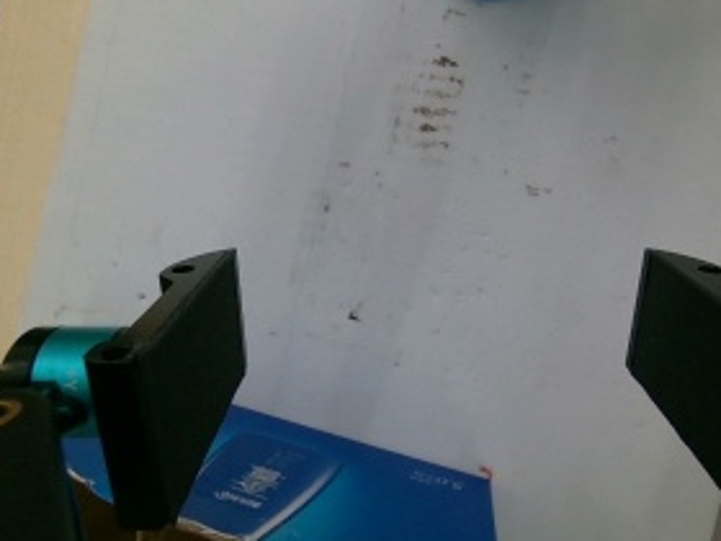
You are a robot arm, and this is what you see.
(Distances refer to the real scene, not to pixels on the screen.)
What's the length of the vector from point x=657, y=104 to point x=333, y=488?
Approx. 30.5 cm
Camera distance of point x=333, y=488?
Approx. 29.7 cm
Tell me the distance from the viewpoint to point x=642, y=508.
Approx. 34.5 cm
